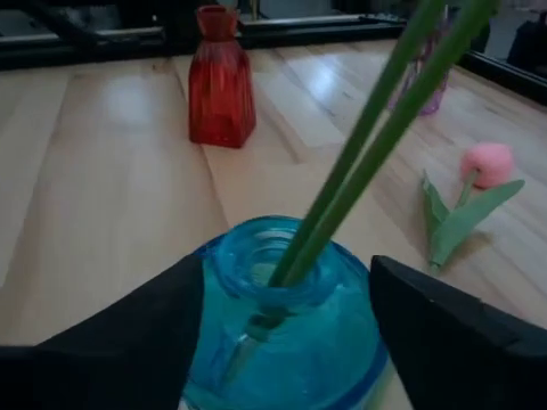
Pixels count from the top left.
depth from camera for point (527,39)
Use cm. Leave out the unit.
262.1
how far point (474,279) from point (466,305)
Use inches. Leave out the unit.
6.8
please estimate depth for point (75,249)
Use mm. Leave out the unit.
230
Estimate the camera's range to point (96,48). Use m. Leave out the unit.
0.503
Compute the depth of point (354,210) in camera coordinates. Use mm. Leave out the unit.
272
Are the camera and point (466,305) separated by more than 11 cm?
No
